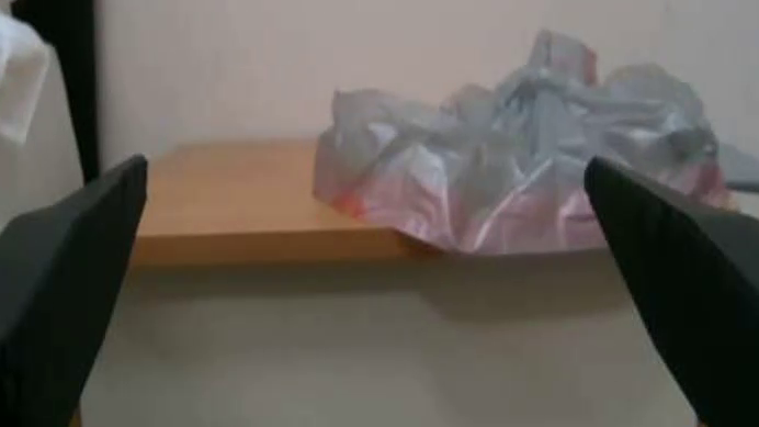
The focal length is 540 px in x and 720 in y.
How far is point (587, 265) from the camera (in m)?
0.299
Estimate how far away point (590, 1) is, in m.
0.606
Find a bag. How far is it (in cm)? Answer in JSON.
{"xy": [502, 163], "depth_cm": 27.5}
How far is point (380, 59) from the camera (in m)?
0.610
